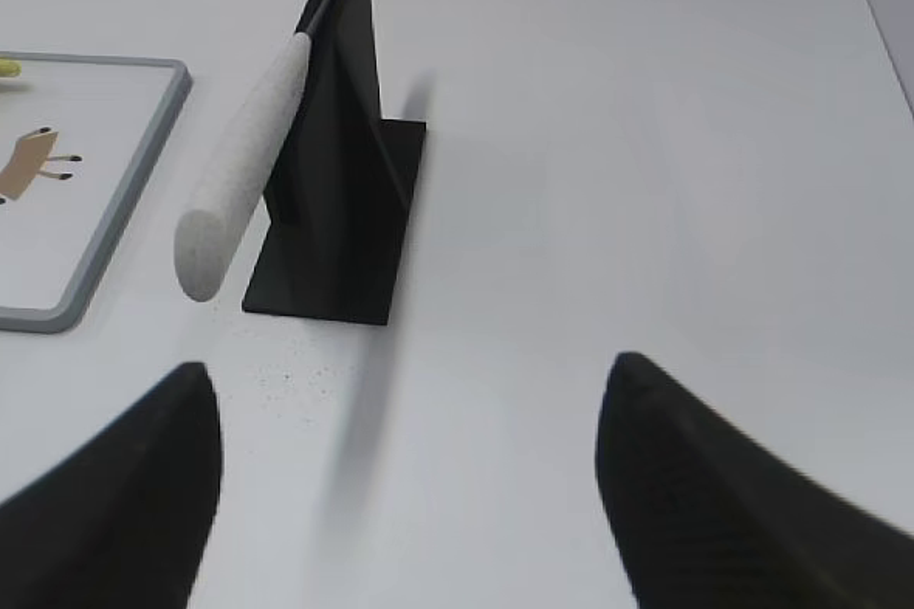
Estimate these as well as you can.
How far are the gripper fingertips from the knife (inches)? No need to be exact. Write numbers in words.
six inches
